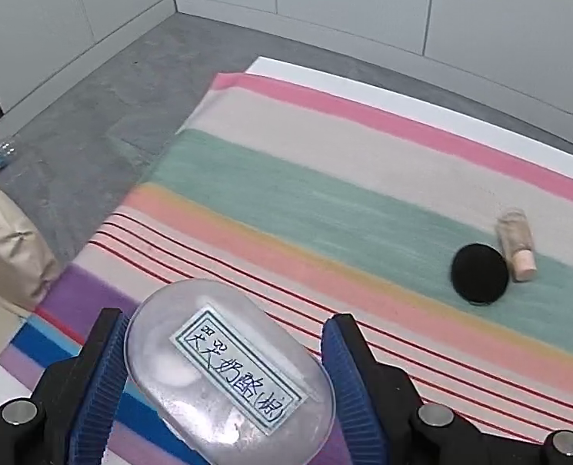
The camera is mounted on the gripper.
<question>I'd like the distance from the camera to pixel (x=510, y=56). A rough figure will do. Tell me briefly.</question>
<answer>Pixel (x=510, y=56) sits about 105 centimetres away.</answer>
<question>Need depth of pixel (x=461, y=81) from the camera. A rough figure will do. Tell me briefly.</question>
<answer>That's 119 centimetres.</answer>
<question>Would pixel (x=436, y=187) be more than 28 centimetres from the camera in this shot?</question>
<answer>Yep.</answer>
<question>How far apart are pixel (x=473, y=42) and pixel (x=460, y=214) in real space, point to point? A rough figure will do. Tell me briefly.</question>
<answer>Approximately 88 centimetres.</answer>
